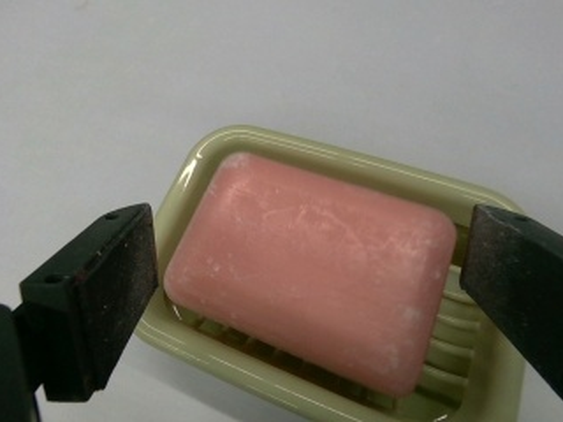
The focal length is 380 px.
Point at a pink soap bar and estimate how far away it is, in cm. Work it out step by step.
Location: (312, 257)
Edges: (197, 211), (435, 313)
Apparent size = √((435 − 197)² + (313 − 211)²) = 259 px
True size ≈ 7.5 cm
Depth = focal length × true size ÷ apparent size = 380 × 7.5 ÷ 259 = 11.0 cm
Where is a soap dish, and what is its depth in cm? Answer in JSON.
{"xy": [468, 389], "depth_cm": 10.6}
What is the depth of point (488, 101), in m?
0.174
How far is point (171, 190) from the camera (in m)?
0.138
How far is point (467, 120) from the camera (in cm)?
17.1
